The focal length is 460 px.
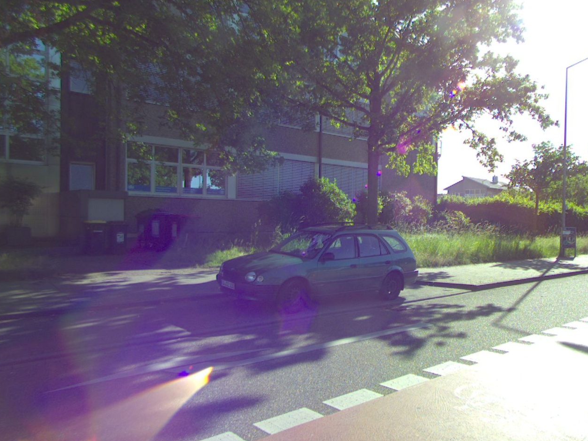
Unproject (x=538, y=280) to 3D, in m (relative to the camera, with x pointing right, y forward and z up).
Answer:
(6.60, 12.10, -1.57)

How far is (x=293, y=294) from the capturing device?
7744mm

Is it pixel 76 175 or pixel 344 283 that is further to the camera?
pixel 76 175

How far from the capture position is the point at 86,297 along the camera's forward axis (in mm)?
8101

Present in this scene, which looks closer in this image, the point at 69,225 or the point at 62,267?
the point at 62,267

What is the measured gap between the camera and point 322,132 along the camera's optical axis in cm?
2528

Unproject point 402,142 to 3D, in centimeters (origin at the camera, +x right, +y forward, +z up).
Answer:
(404, 1700, 280)

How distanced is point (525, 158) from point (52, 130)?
2155 centimetres

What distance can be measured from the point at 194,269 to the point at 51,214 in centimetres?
867

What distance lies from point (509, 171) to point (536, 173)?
144 cm

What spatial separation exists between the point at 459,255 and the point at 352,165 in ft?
40.1

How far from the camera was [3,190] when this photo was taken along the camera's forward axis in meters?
16.7

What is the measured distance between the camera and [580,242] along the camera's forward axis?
21435mm

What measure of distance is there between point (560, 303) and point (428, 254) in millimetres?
6332

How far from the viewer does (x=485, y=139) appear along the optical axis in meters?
18.0

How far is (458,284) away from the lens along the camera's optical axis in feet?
35.8

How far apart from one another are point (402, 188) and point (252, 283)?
23473 millimetres

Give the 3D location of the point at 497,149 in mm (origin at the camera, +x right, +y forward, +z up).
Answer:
(8175, 18097, 2753)

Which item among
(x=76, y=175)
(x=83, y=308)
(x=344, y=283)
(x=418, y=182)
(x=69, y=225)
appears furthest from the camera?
(x=418, y=182)

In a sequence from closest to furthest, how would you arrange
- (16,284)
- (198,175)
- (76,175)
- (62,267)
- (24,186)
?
(16,284)
(62,267)
(24,186)
(76,175)
(198,175)

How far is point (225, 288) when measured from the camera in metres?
8.19

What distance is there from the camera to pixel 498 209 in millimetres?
27489

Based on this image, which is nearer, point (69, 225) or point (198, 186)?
point (69, 225)
